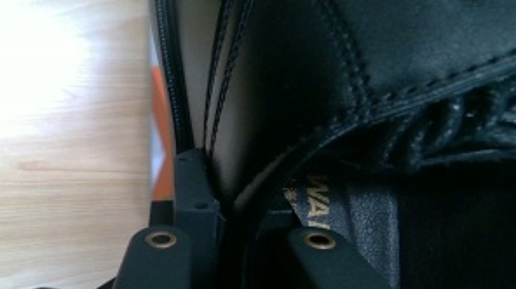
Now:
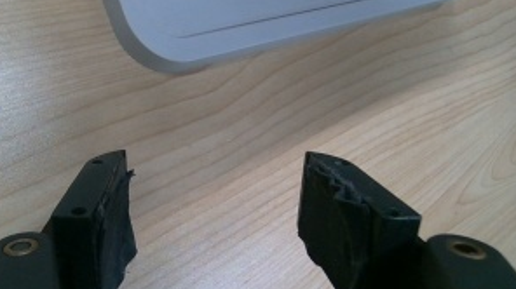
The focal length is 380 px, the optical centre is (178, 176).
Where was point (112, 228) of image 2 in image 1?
on the gripper
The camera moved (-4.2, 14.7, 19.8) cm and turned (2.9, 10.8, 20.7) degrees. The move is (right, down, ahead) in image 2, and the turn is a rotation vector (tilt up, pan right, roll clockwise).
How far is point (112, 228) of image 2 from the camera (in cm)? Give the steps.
Same point in image 1: it moves with the camera, so can't triangulate
Estimated depth: about 8.4 cm
